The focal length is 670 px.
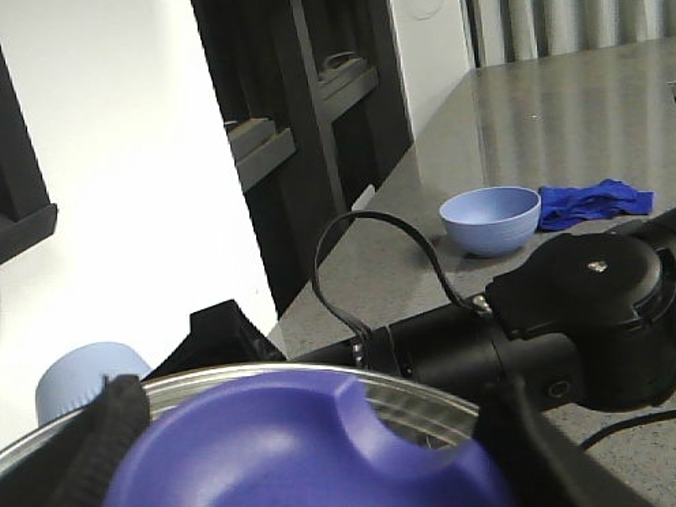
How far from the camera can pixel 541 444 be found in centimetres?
9.1

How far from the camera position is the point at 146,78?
689mm

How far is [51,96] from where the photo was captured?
1.856 ft

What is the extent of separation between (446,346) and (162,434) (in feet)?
0.642

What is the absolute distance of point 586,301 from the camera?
0.274 metres

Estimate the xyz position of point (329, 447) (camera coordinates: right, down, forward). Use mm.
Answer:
(-1, 32, 110)

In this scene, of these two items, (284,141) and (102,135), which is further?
(284,141)

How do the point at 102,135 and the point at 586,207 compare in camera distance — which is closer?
the point at 102,135

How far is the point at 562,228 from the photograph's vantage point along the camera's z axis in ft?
3.358

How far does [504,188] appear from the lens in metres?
1.031

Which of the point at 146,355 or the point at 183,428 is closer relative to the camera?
the point at 183,428

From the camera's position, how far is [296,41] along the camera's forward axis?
64.25 inches

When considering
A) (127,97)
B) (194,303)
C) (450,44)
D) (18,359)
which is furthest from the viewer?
(450,44)

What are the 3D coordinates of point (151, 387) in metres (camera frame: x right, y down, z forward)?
(-0.045, 0.032, 0.162)

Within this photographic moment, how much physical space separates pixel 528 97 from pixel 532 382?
67.61 inches

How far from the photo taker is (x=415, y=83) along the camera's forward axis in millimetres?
2478

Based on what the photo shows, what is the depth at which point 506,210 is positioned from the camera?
3.350 ft

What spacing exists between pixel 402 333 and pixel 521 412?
0.647ft

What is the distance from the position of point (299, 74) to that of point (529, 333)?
4.852 ft

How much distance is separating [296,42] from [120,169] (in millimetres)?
1085

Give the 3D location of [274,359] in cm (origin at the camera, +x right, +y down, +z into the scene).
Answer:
(-2.7, 4.5, 28.4)

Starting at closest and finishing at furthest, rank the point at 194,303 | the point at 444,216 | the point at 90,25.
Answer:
the point at 90,25, the point at 194,303, the point at 444,216

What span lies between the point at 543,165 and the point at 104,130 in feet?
3.041
